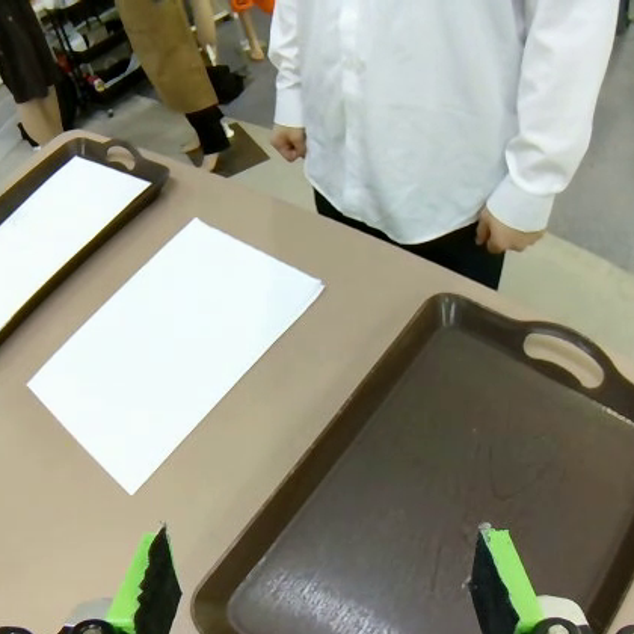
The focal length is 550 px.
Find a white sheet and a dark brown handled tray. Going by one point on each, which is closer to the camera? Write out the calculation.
White sheet: at (139, 376), depth ≈ 60.4 cm
Dark brown handled tray: at (337, 600), depth ≈ 42.5 cm
Comparison: 42.5 < 60.4
Closer: dark brown handled tray
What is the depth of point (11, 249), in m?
0.736
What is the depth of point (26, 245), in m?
0.733
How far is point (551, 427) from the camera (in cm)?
44.4
